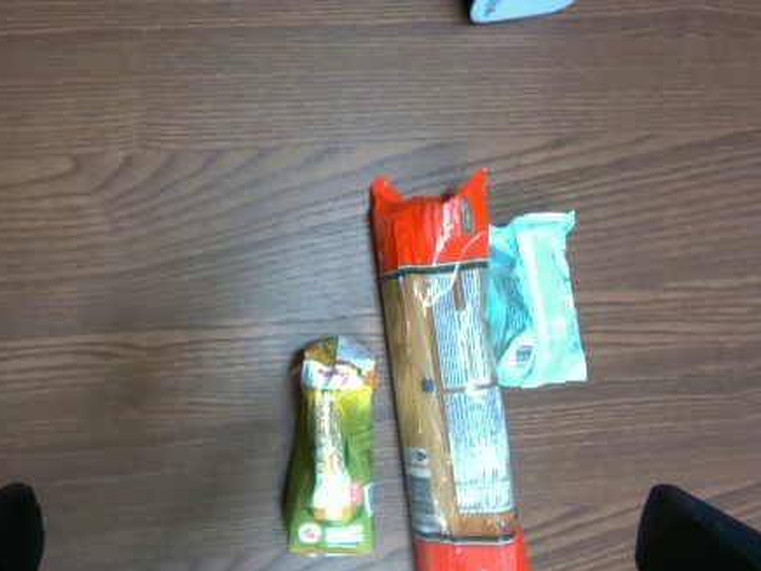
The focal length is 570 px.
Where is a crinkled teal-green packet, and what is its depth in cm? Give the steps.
Pixel: (531, 308)
Edge pixels: (527, 215), (540, 384)
Size in the image = √((540 − 527)² + (384 − 215)²) = 169 px
Actual size ≈ 12.1 cm
Distance from the camera = focal length × actual size ÷ size in the image = 570 × 12.1 ÷ 169 = 40.8 cm
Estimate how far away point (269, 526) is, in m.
0.40
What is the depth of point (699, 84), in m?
0.46
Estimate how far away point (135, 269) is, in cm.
39.1
